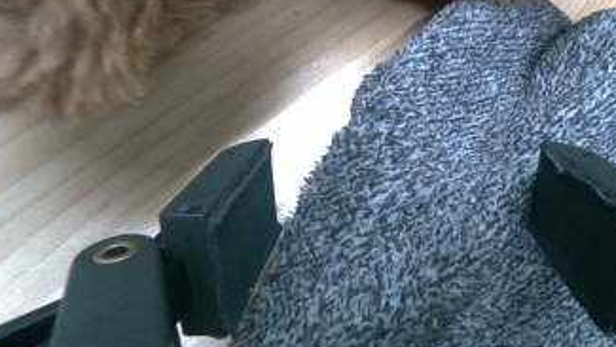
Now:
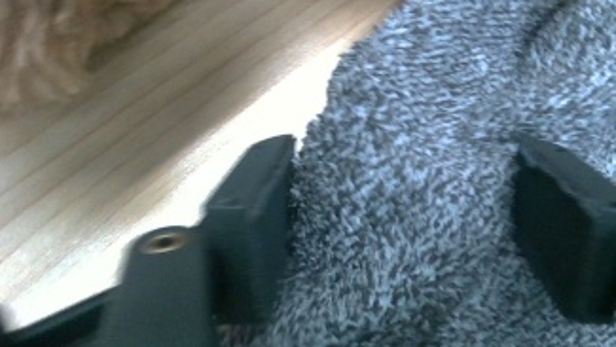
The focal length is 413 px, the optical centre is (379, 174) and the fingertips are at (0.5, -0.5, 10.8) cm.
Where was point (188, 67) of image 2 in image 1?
[224, 76]
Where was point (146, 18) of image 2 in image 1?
[192, 31]
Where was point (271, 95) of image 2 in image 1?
[299, 105]
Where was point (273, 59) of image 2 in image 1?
[301, 72]
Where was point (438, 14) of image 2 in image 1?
[453, 40]
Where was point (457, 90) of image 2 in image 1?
[471, 107]
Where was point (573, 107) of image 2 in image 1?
[581, 117]
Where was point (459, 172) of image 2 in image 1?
[463, 185]
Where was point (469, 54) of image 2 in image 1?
[480, 75]
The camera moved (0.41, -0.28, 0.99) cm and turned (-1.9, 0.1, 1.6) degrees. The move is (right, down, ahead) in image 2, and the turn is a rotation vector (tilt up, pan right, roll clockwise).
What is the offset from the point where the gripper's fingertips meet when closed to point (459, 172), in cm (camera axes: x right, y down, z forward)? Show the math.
Match in image 1: (463, 185)
Lens distortion: small
Corrected for the turn = (463, 185) rotated by (1.9, -0.1, -1.6) degrees = (462, 169)
Parallax in x = 462 - 459 = 3 px, too small to triangulate
Estimated depth: about 8.8 cm
Right of the camera = (x - centre x) * depth / focal length = (459 - 379) * 8.8 / 413 = 1.7 cm
Down from the camera = (y - centre y) * depth / focal length = (172 - 174) * 8.8 / 413 = 0.0 cm
From the fingertips = (right, down, depth) - fingertips = (1.7, 0.0, 8.8) - (0.5, -0.5, 10.8) = (1.2, 0.5, -2.0) cm
Is that point where the fingertips would close? yes
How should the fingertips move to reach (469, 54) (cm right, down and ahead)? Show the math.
Match in image 1: (480, 75)
Lens distortion: small
Corrected for the turn = (480, 75) rotated by (1.9, -0.1, -1.6) degrees = (477, 58)
Parallax in x = 477 - 469 = 8 px, too small to triangulate
Estimated depth: about 10.2 cm
Right of the camera = (x - centre x) * depth / focal length = (469 - 379) * 10.2 / 413 = 2.2 cm
Down from the camera = (y - centre y) * depth / focal length = (54 - 174) * 10.2 / 413 = -3.0 cm
From the fingertips = (right, down, depth) - fingertips = (2.2, -3.0, 10.2) - (0.5, -0.5, 10.8) = (1.7, -2.5, -0.6) cm
Is that point where the fingertips would close? no
